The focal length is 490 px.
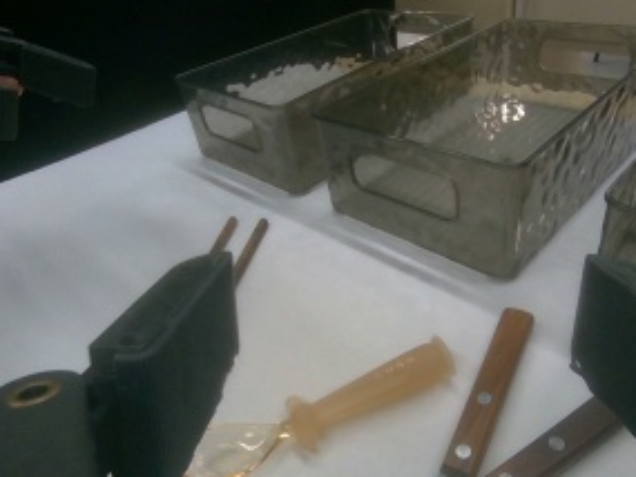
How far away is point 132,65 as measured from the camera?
1103 mm

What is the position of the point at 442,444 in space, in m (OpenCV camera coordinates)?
(0.054, 0.089, 0.203)

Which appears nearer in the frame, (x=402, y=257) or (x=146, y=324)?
(x=146, y=324)

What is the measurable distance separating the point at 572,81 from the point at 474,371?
0.34 meters

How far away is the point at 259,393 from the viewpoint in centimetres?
24.4

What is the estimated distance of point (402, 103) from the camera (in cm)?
38.6

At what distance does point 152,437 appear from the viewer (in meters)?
0.07

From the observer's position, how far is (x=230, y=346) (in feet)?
0.32

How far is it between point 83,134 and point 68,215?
716 millimetres

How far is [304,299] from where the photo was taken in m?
0.29

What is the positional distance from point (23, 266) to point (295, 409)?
0.874ft

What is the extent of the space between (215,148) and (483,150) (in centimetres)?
23.9

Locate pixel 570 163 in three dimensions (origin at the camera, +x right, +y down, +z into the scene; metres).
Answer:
(0.148, -0.044, 0.273)

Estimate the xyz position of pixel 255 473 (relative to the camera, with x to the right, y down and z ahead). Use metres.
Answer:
(-0.027, 0.101, 0.209)

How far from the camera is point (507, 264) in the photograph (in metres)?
0.27

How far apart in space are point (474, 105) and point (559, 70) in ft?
0.27

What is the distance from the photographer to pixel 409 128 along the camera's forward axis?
0.40 metres

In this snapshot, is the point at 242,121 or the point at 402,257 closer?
the point at 402,257

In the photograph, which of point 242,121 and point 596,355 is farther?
point 242,121

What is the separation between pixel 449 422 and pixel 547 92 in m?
0.37

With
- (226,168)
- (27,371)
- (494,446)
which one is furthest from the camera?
(226,168)

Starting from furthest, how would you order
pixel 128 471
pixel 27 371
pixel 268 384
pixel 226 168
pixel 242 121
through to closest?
pixel 226 168
pixel 242 121
pixel 27 371
pixel 268 384
pixel 128 471

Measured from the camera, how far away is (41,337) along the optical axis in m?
0.31
